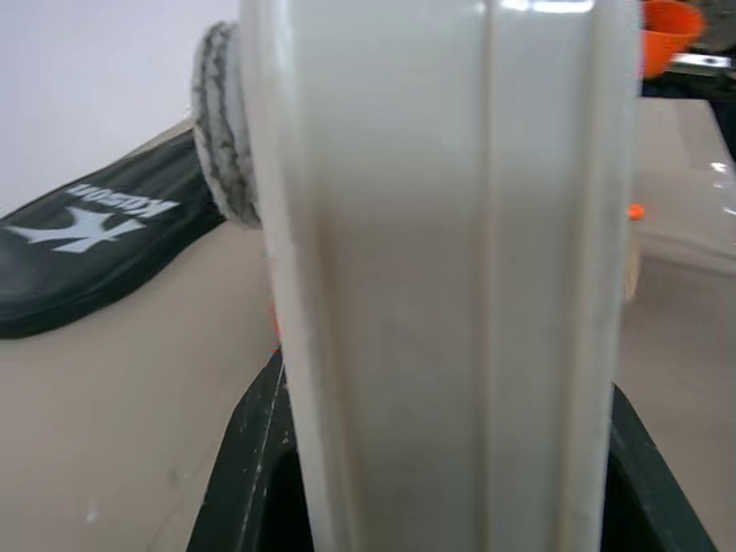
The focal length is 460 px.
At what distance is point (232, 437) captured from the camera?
6.6 centimetres

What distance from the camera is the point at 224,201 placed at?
0.065 meters

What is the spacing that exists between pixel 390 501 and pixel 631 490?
0.108 feet

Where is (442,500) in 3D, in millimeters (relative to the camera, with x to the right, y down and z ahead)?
(10, 30, 61)

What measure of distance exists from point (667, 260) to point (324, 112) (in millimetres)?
442

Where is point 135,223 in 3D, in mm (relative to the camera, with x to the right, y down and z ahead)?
(-270, -63, 522)

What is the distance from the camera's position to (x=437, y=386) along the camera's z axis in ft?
0.196

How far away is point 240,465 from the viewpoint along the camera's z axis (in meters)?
0.062

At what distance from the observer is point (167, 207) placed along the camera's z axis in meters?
0.539

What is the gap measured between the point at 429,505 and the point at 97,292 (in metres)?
0.475

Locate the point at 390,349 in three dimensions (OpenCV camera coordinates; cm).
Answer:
(0.3, 0.9, 5.9)

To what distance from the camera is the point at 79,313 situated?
1.448ft

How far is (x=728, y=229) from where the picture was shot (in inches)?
16.72

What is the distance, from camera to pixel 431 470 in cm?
6.0

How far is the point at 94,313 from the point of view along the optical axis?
44.8 centimetres
